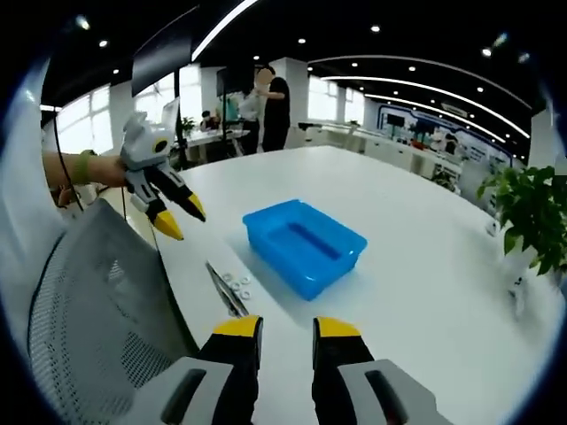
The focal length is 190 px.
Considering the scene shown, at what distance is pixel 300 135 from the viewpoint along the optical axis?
3711mm

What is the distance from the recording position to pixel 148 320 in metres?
0.18

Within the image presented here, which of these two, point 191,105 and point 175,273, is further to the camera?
point 191,105

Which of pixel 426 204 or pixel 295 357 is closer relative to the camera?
pixel 295 357

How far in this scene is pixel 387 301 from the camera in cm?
22.6

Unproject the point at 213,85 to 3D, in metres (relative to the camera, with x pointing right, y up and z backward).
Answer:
(-1.692, 3.296, -3.175)

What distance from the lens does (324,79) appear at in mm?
4218

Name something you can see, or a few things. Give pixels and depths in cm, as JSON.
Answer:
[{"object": "person", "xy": [275, 106], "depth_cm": 172.6}, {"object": "container", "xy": [306, 243], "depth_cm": 32.5}]

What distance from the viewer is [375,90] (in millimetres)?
4446

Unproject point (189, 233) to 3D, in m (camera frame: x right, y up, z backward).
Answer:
(-0.197, -0.013, -0.345)

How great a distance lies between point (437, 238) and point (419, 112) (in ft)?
19.75

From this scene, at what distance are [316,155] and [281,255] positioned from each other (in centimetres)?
83.3

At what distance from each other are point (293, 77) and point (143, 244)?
4378 mm

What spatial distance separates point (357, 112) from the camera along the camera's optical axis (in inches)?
207.63

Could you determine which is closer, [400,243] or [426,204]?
[400,243]

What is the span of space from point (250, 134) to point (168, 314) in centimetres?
250.0

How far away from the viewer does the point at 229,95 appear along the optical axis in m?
1.54

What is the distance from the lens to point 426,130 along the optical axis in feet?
11.27
